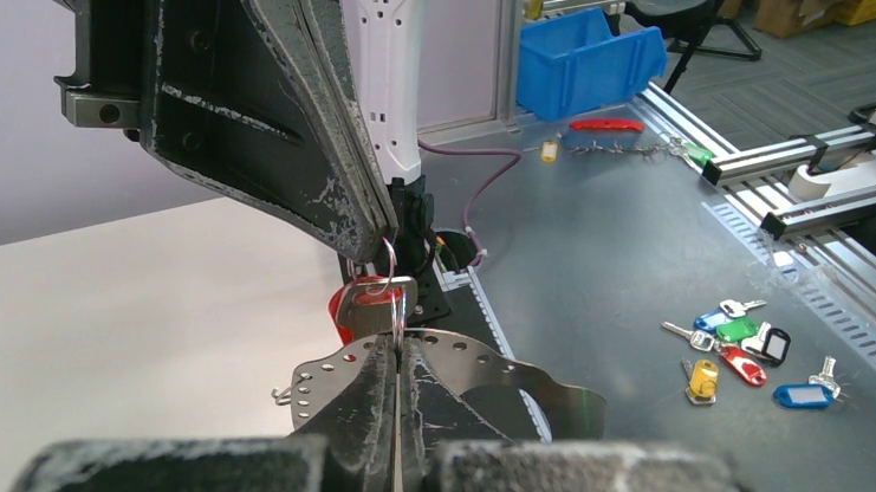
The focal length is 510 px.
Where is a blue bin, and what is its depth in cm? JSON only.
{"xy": [588, 68], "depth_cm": 80.6}
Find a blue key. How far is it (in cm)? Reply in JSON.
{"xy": [706, 322], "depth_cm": 55.3}
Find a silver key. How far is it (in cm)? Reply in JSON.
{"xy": [734, 308], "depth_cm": 56.3}
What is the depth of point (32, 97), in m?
0.696
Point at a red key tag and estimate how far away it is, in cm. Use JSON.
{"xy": [738, 360], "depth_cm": 51.9}
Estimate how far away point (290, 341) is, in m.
0.600
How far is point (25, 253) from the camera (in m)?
0.753
